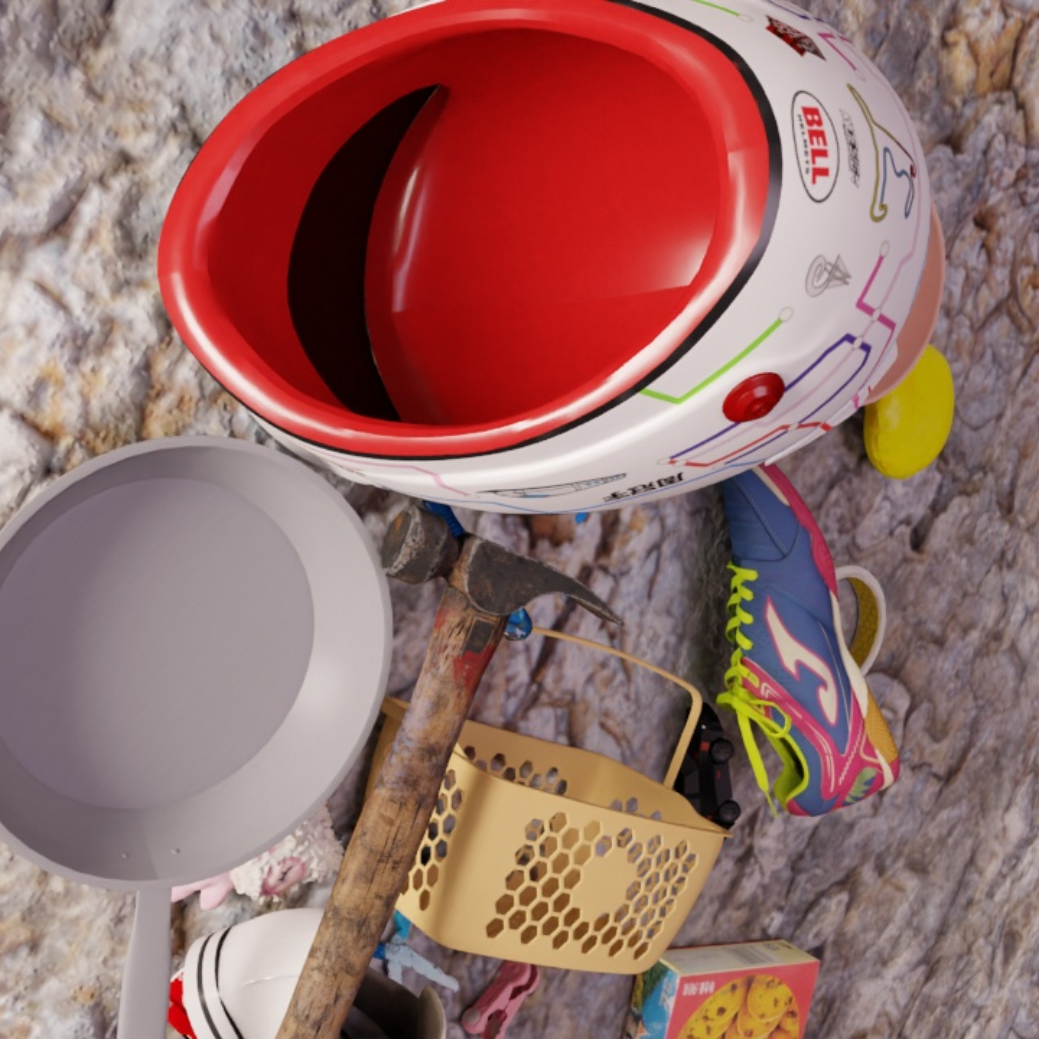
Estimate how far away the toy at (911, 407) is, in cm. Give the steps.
Endpoints: (953, 380), (870, 463)
Physical size ≈ 7.9 cm
Size in the image = sqrt((953 - 870)^2 + (463 - 380)^2) = 117 px
Focal length ≈ 1320 px
Distance from the camera = focal length * physical size / size in the image = 1320 * 7.9 / 117 = 89.1 cm
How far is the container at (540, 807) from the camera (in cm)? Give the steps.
Endpoints: (636, 657), (526, 964)
Physical size ≈ 18.1 cm
Size in the image = sqrt((636 - 526)^2 + (964 - 657)^2) = 326 px
Distance from the camera = focal length * physical size / size in the image = 1320 * 18.1 / 326 = 73.3 cm
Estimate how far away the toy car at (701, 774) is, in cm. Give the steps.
Endpoints: (705, 703), (728, 829)
Physical size ≈ 8.3 cm
Size in the image = sqrt((728 - 705)^2 + (829 - 703)^2) = 128 px
Distance from the camera = focal length * physical size / size in the image = 1320 * 8.3 / 128 = 85.6 cm
